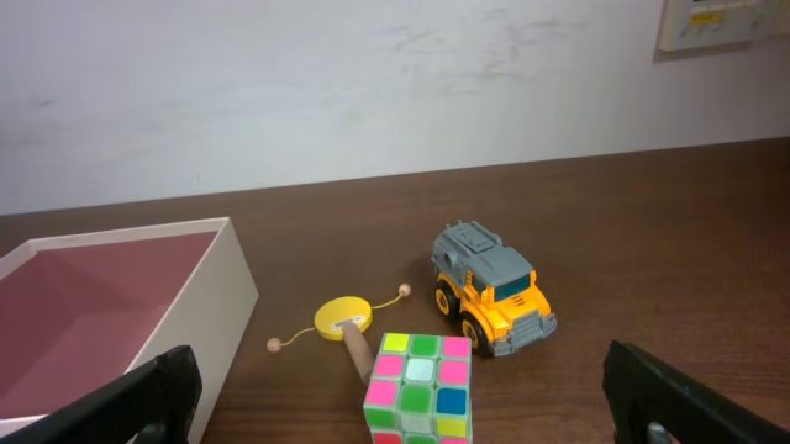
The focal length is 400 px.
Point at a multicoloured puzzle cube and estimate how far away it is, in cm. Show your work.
Pixel: (417, 406)
Opposite edges: (369, 388), (469, 388)
Apparent span = 469 - 369 = 100 px
True span ~ 5.6 cm
Distance from the camera = focal length * true span / apparent span = 400 * 5.6 / 100 = 22.4 cm
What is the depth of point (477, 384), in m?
0.284
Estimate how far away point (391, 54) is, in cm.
54.8
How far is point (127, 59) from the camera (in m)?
0.553
